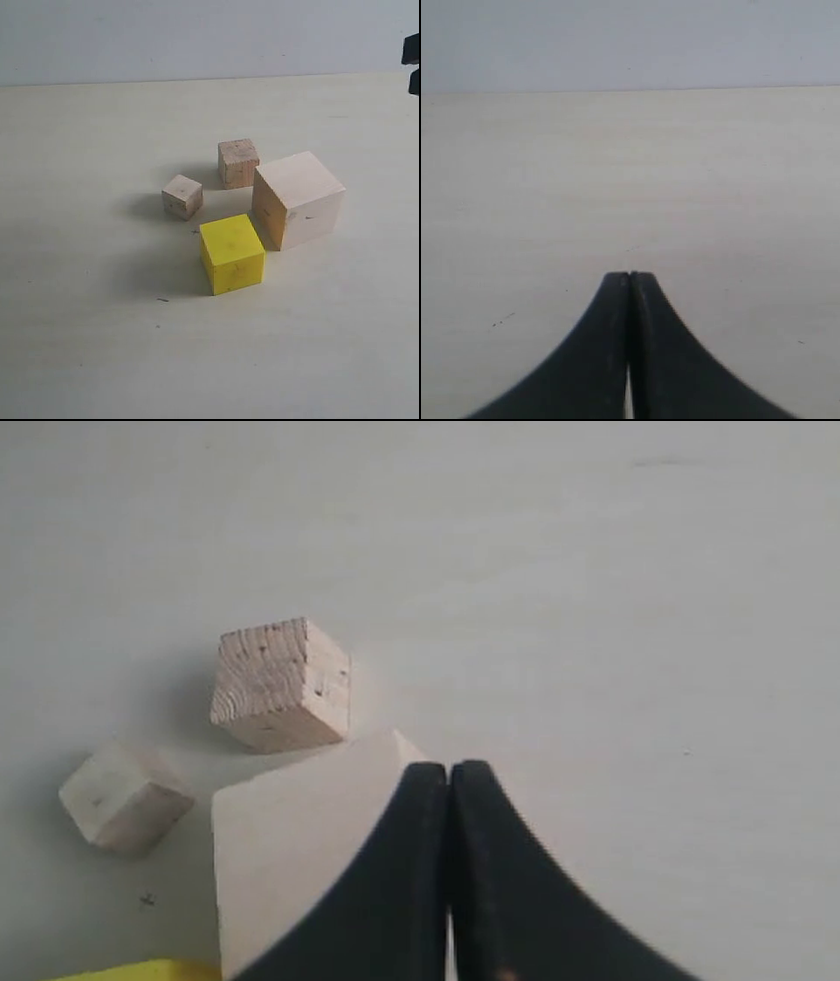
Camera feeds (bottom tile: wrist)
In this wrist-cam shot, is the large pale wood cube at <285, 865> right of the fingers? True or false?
false
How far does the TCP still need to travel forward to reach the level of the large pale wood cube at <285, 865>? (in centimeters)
12.5 cm
